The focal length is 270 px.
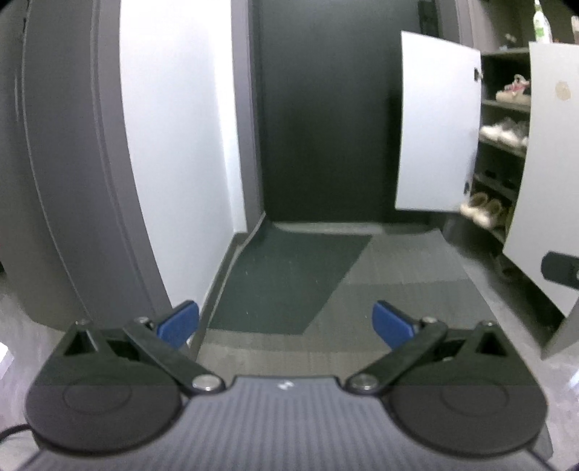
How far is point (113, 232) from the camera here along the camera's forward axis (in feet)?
1.455

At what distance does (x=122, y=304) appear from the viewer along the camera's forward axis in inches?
21.00

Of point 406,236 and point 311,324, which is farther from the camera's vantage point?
point 406,236

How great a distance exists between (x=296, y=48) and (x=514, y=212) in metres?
1.137

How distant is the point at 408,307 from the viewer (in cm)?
85.1

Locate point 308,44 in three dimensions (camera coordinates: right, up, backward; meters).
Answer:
(0.090, 0.894, -1.002)

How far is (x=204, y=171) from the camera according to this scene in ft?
2.983

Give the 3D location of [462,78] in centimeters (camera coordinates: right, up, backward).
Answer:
(71.3, 65.7, -78.6)

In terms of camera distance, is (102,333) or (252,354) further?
(252,354)

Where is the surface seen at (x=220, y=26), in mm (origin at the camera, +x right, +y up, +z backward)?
(-287, 895, -845)

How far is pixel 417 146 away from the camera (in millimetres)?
991

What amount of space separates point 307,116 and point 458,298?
3.354 feet

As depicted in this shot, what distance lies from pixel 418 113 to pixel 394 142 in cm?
26.5

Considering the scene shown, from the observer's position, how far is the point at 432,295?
89.0 cm

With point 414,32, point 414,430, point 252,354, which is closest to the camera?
point 414,430

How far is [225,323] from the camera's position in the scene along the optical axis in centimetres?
84.5

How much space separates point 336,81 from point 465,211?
32.87 inches

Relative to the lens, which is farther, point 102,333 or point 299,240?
point 299,240

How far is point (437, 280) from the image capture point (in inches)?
37.56

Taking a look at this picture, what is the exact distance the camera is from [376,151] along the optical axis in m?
1.215

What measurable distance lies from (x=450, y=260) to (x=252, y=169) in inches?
38.36

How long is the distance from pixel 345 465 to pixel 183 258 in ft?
2.623

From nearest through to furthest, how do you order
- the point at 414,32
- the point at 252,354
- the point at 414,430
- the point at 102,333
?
the point at 414,430
the point at 102,333
the point at 252,354
the point at 414,32
